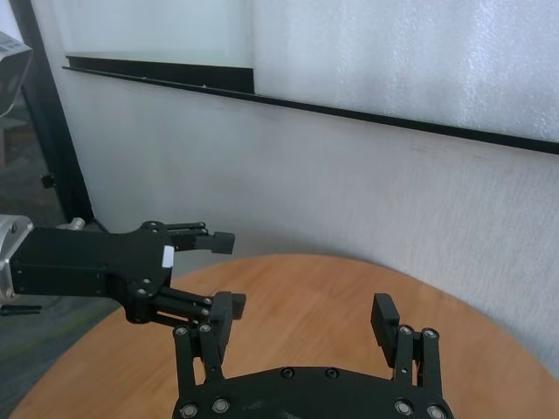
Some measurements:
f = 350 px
Q1. Can you tell me whether pixel (299, 166) or pixel (490, 200) is closer to the camera?
A1. pixel (490, 200)

Q2. In this picture, how far from the camera is pixel (131, 173)? In inches, please. Digits only.
A2. 56.3

Q3. Please tell me the depth of pixel (243, 187) as seen from the camera. In inches, please. Digits only.
A3. 32.6

Q4. I'd like the distance from the camera to pixel (93, 112). In inches, please. Digits only.
A4. 61.1

